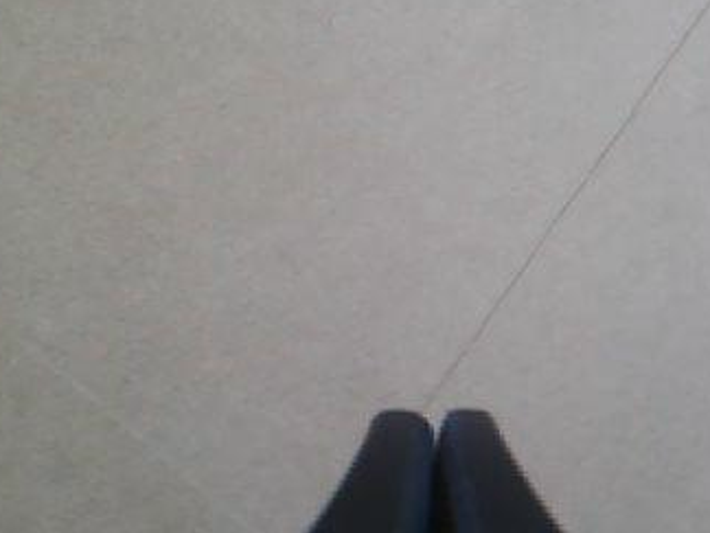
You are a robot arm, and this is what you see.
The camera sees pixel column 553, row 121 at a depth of 11.5 in.
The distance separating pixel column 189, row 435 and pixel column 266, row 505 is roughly 1.1 in.
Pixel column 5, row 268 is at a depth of 12.3 in.
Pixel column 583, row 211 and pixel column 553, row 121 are 1.1 in apart.
